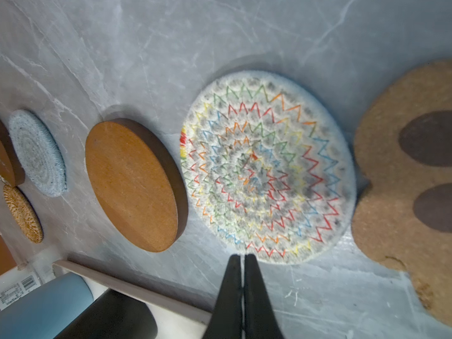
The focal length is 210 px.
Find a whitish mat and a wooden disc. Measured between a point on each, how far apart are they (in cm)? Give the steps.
Whitish mat: pixel (266, 171), depth: about 11.2 cm
Wooden disc: pixel (134, 184), depth: about 16.4 cm
Offset across the image: about 9.8 cm
Depth offset = 16.4 - 11.2 = 5.2 cm
Distance = sqrt(offset across the image^2 + depth offset^2) = sqrt(9.8^2 + 5.2^2) = 11.1 cm
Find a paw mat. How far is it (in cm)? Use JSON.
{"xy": [441, 174], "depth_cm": 7.8}
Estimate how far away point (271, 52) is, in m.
0.100
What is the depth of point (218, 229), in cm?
14.2
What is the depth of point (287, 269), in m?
0.134
